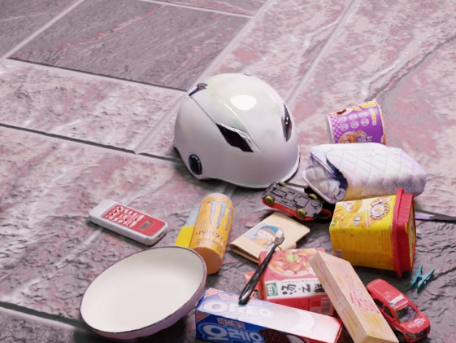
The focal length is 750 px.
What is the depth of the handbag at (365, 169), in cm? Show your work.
Edges: (303, 175), (425, 171)
Physical size ≈ 21.1 cm
Size in pixels = √((425 − 303)² + (175 − 171)²) = 122 px
Depth = focal length × physical size ÷ size in pixels = 750 × 21.1 ÷ 122 = 129.7 cm
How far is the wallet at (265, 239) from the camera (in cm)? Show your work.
Edges: (229, 245), (309, 228)
Physical size ≈ 13.4 cm
Size in pixels = √((309 − 229)² + (245 − 228)²) = 82 px
Depth = focal length × physical size ÷ size in pixels = 750 × 13.4 ÷ 82 = 122.6 cm
